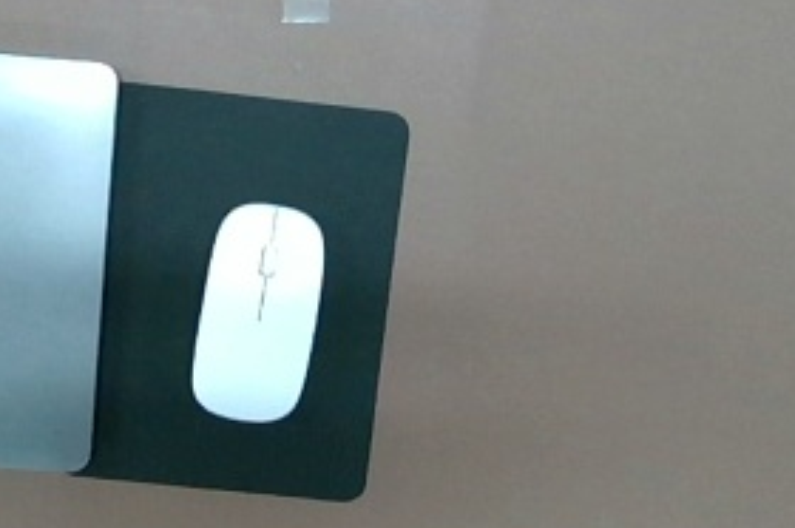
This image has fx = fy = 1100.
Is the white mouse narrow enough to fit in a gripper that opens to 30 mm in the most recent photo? no
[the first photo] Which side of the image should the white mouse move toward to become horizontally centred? right
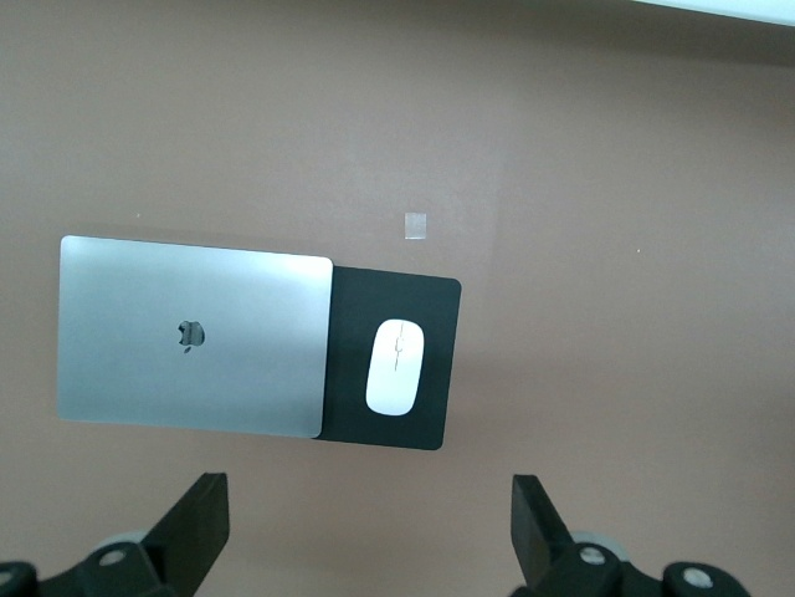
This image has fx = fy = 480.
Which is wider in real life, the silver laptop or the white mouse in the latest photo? silver laptop
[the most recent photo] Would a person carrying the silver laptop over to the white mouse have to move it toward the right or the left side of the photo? right
